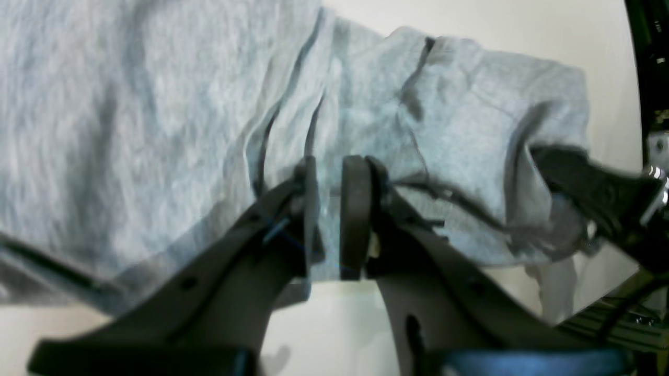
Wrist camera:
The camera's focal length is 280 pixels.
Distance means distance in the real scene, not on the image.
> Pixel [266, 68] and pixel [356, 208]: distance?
Measured in 3D, the distance from pixel [266, 68] to pixel [356, 208] is 4.0 in.
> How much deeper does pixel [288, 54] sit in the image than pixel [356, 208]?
Compared with pixel [356, 208], pixel [288, 54] is farther from the lens by 2.4 in.
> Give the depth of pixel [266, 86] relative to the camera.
The distance from the camera to pixel [266, 86] is 5.9 in.
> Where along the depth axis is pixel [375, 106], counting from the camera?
Pixel [375, 106] has a depth from the camera of 7.0 in.
